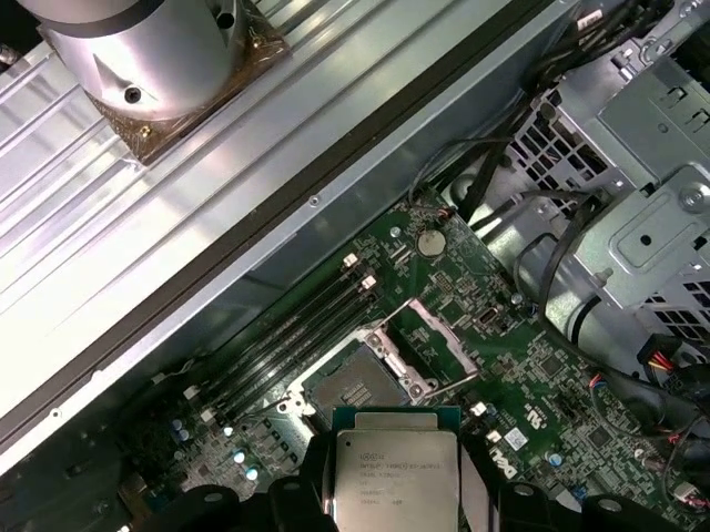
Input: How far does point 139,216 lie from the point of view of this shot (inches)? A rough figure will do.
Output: approx. 14 in
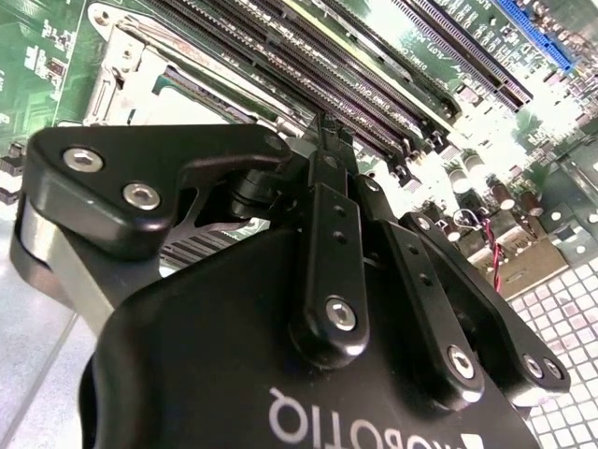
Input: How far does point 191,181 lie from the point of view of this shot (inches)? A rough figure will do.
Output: approx. 4 in
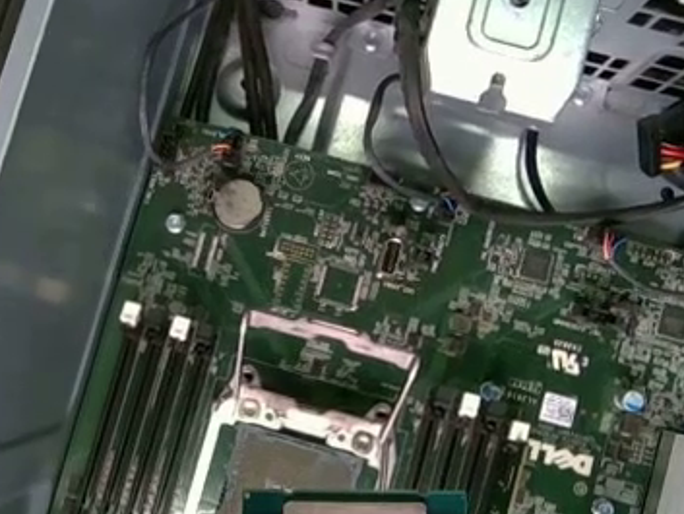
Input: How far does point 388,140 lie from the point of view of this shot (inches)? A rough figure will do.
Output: approx. 13 in
